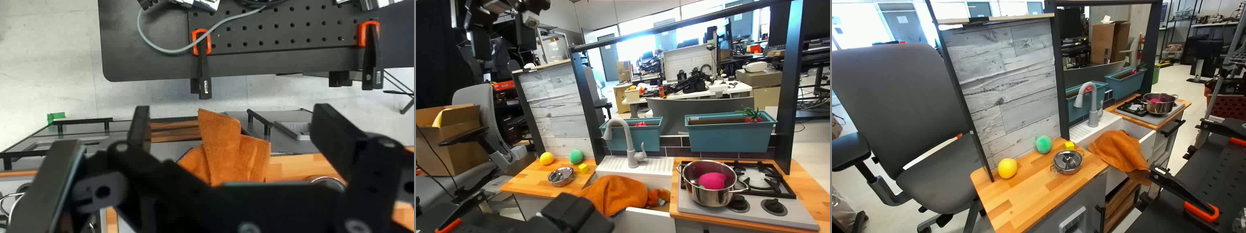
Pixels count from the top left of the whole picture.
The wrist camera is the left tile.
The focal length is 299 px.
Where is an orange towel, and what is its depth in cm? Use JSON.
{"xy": [233, 151], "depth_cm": 64.6}
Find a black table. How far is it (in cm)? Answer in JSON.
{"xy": [151, 66], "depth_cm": 58.0}
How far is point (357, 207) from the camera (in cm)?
8.1
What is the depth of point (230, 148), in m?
0.645
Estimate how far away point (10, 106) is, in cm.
121.3
